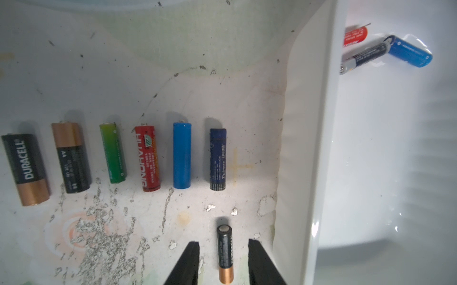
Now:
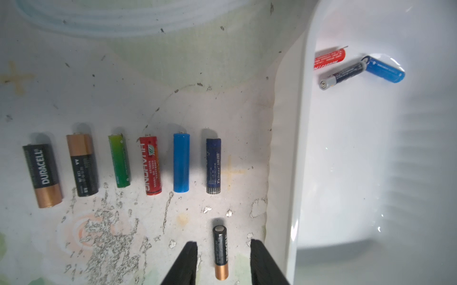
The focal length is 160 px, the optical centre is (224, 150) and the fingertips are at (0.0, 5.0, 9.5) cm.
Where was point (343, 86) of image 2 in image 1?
[362, 70]
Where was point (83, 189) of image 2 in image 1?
[71, 185]
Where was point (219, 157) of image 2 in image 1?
[224, 149]
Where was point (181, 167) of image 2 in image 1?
[182, 160]
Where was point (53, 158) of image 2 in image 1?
[38, 149]
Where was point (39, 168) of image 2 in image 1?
[20, 160]
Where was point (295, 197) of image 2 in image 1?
[317, 194]
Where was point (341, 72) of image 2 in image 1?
[362, 54]
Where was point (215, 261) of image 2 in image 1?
[219, 264]
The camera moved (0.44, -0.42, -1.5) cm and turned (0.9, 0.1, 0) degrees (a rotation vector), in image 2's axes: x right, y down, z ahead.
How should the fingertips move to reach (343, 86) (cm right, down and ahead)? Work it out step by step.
In image 1: (362, 70)
Lens distortion: small
With the camera's turn undone = (362, 70) rotated by (-0.9, -0.1, 0) degrees = (360, 73)
Disparity in x = 360 - 343 = 17 px
Pixels from centre = 360 - 224 = 136 px
Depth = (focal length * move right - pixels from centre * move ahead) / disparity = (160 * 0.44 - 136 * (-1.5)) / 17 = (70.4 - (-204)) / 17 = 274.4 / 17 = 16.1 cm
Right of the camera: about 12.0 cm
Down from the camera: about -6.1 cm
Offset = (right, down, depth) - fingertips = (12.0, -6.1, 16.1) - (0.0, 5.0, 9.5) = (12.0, -11.1, 6.6) cm
Would the fingertips close on that exact spot? no
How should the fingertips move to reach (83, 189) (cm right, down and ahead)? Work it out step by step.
In image 1: (71, 185)
Lens distortion: small
With the camera's turn undone = (71, 185) rotated by (-0.9, -0.1, 0) degrees = (70, 188)
Disparity in x = 70 - 83 = -13 px
Pixels from centre = 70 - 224 = -154 px
Depth = (focal length * move right - pixels from centre * move ahead) / disparity = (160 * 0.44 - (-154) * (-1.5)) / (-13) = (70.4 - 231) / (-13) = -160.6 / (-13) = 12.4 cm
Right of the camera: about -10.9 cm
Down from the camera: about 2.8 cm
Offset = (right, down, depth) - fingertips = (-10.9, 2.8, 12.4) - (0.0, 5.0, 9.5) = (-10.9, -2.2, 2.9) cm
Would the fingertips close on that exact spot? no
